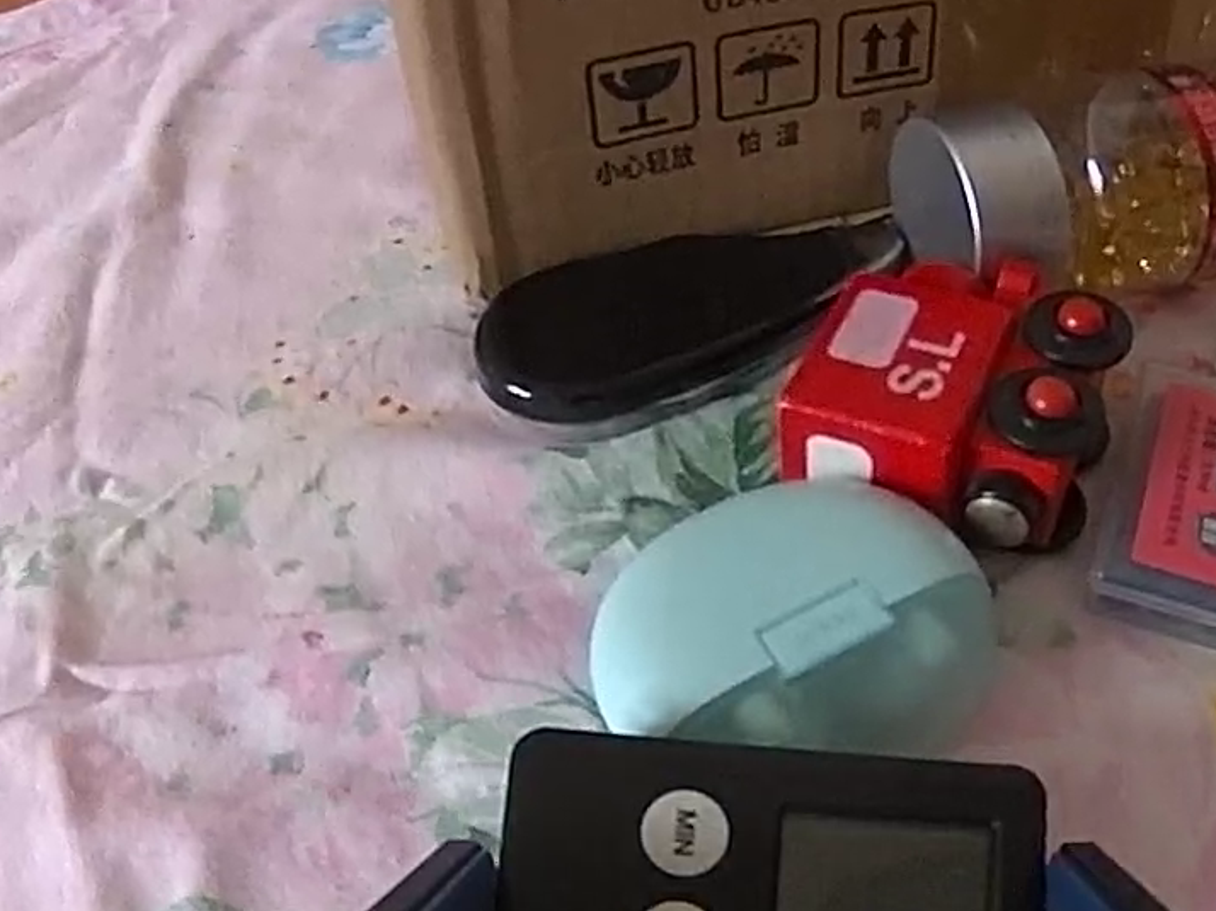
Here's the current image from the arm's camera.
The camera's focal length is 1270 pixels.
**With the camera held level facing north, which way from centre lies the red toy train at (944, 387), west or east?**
east

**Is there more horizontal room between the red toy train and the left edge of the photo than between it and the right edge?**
yes

